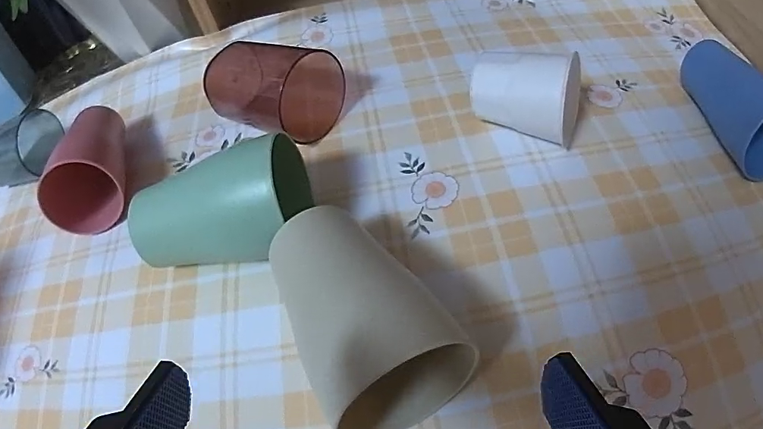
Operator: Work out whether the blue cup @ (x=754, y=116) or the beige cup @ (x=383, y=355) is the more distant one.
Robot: blue cup
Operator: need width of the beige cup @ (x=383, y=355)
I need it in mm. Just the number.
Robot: 62
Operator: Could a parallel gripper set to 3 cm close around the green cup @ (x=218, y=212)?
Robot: No.
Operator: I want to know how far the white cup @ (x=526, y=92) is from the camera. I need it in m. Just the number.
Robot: 0.270
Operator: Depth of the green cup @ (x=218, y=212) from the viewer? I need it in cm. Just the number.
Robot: 24.5
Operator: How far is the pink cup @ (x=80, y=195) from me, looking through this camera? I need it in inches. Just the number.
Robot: 13.2
